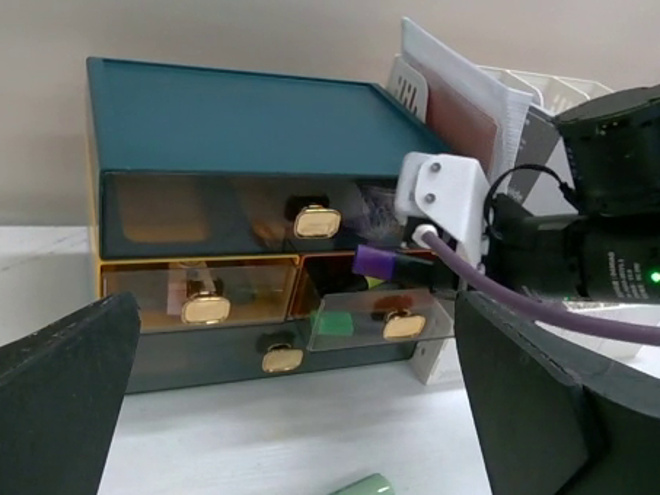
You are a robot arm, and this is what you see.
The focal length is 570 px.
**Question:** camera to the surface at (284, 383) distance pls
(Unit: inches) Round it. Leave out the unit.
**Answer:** 22

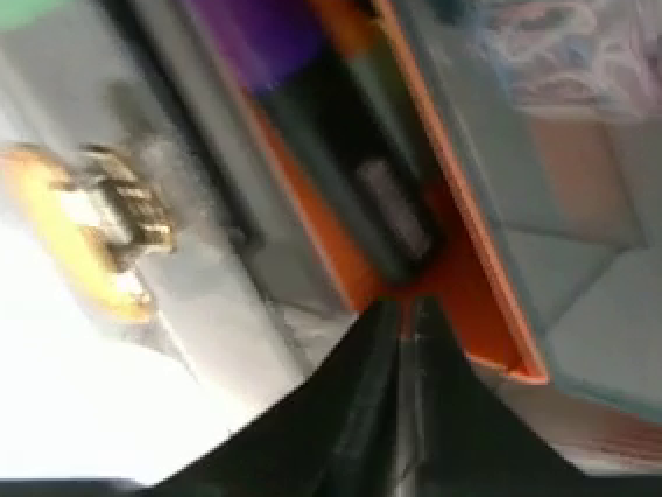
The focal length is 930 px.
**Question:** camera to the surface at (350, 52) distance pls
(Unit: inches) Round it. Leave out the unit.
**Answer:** 9

